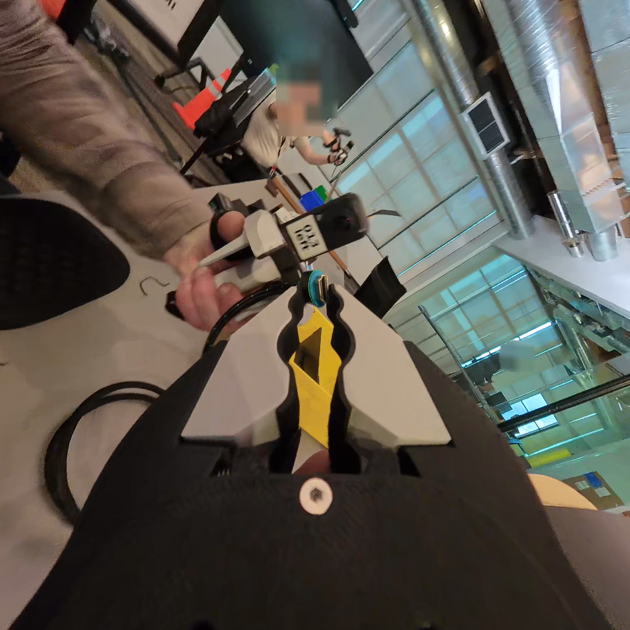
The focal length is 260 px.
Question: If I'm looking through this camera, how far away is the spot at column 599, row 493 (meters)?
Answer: ~3.797 m

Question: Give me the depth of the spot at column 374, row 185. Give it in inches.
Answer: ~185.8 in

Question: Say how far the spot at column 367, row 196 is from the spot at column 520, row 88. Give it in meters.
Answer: ~2.498 m

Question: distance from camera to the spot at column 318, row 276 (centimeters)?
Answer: ~14.0 cm

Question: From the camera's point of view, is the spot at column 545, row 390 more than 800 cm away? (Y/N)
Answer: N

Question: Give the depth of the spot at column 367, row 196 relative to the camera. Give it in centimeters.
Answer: ~477.2 cm

